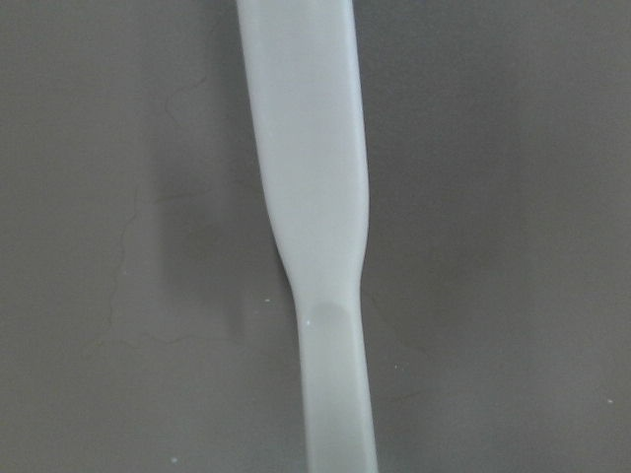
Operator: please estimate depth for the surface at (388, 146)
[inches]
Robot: Roughly 8.4 inches.
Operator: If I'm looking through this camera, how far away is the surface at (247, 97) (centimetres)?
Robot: Somewhere near 21.1 centimetres.
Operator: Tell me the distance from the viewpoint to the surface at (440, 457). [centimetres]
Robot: Roughly 23.8 centimetres from the viewpoint.
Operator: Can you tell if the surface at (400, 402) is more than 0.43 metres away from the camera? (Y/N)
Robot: N
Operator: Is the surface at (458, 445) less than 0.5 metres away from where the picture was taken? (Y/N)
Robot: Y
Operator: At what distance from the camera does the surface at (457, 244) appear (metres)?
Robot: Looks like 0.220 metres.
